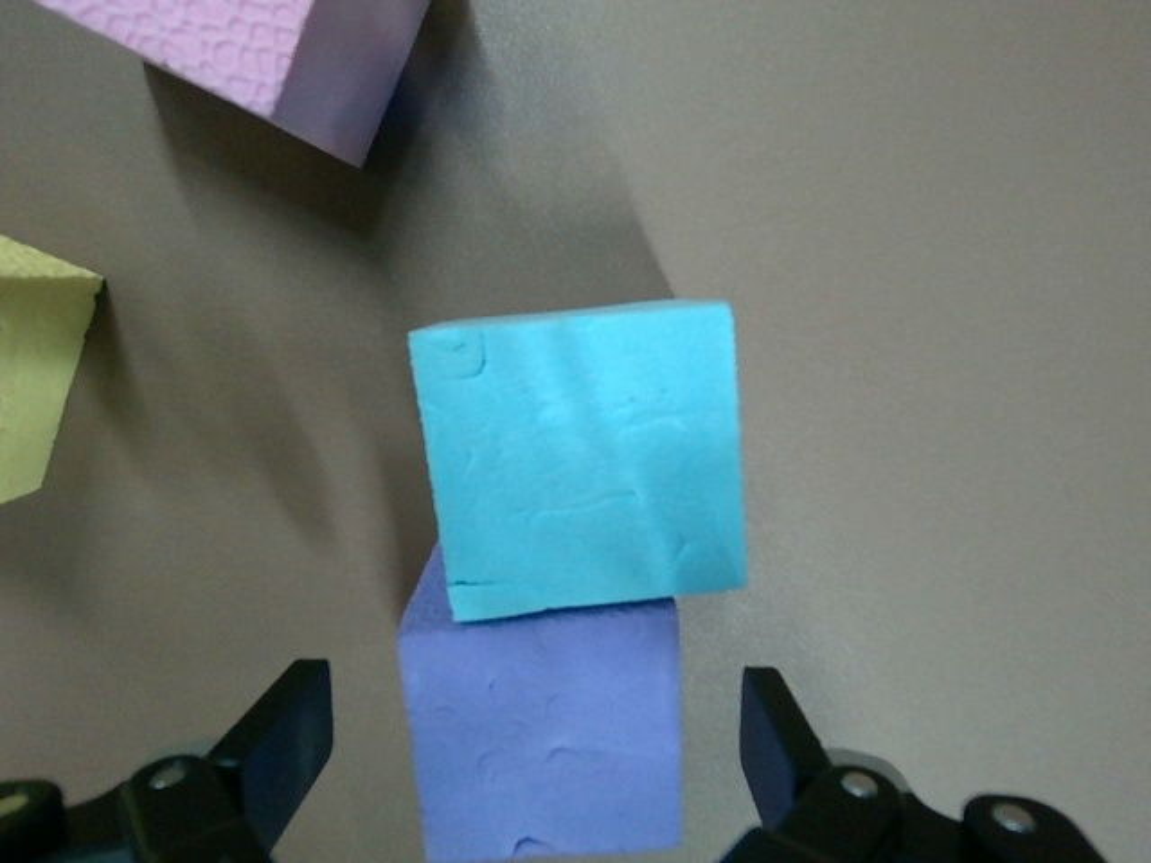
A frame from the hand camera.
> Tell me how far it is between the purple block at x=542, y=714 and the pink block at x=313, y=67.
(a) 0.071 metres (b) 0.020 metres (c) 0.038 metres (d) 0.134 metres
d
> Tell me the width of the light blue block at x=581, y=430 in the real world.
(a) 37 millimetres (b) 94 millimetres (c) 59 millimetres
c
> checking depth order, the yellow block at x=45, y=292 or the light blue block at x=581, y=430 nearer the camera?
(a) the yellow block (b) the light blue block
b
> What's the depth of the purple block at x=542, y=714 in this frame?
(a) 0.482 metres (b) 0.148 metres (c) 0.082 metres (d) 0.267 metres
b
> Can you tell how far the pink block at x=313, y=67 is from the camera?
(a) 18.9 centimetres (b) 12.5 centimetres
b
